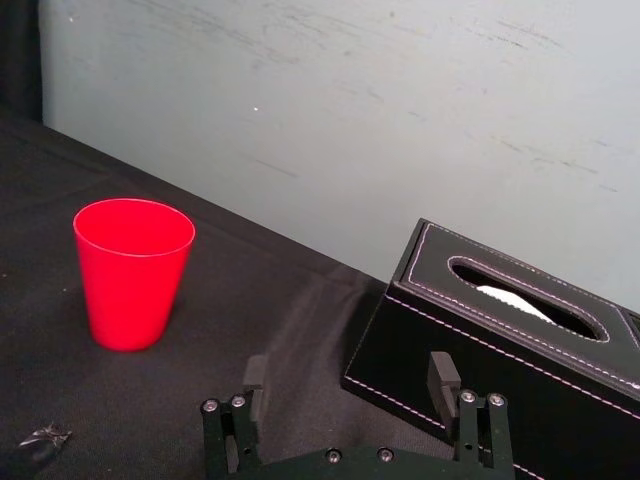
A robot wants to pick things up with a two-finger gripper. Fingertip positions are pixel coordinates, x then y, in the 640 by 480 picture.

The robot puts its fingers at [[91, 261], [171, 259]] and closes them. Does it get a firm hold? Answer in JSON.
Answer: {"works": false, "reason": "too_narrow"}

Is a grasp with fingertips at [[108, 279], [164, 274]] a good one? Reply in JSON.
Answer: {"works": false, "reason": "too_narrow"}

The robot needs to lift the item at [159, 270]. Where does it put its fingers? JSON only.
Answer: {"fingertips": [[51, 262], [205, 270]]}

